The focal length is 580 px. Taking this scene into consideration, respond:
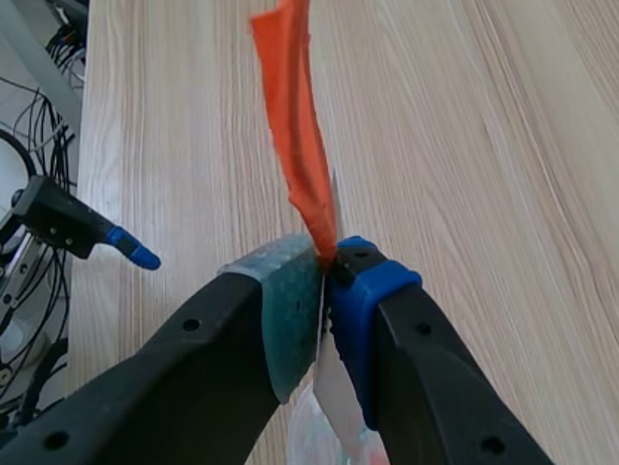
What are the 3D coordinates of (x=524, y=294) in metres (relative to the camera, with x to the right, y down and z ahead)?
(0.157, 0.046, 0.409)

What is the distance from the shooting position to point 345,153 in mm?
493

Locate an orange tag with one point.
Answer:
(299, 115)

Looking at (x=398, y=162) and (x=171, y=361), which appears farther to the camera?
(x=398, y=162)

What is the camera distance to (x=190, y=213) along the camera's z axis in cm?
48.4

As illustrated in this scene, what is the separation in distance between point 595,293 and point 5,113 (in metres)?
1.637

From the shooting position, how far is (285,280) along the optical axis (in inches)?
4.35

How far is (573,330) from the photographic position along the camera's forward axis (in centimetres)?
39.1

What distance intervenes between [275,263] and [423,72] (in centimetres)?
45.8

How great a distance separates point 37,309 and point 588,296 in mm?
1146

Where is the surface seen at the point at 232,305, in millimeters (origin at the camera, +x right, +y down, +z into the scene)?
(-12, 12, 95)

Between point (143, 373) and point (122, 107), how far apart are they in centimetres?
51.1

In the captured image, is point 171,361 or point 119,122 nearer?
point 171,361

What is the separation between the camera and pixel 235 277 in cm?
10.4

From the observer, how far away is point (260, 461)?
0.380 meters

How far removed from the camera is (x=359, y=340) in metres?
0.103

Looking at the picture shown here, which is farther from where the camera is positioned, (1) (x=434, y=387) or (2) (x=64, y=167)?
(2) (x=64, y=167)

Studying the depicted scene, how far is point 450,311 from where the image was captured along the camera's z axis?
0.412 meters
